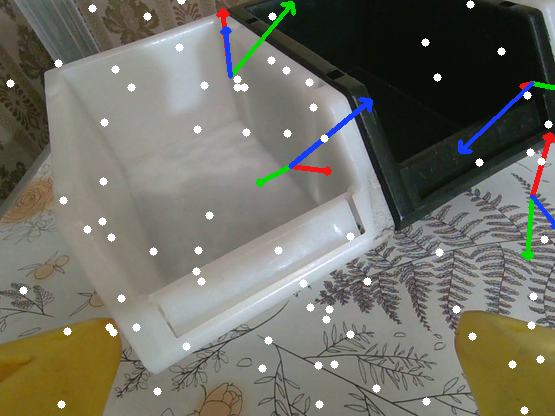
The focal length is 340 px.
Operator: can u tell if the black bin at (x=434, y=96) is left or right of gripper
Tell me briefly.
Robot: Should be right.
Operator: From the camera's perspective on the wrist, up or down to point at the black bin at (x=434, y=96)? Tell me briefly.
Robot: Up, in its own frame.
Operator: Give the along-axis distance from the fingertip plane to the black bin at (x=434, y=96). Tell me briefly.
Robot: Approximately 186 millimeters.
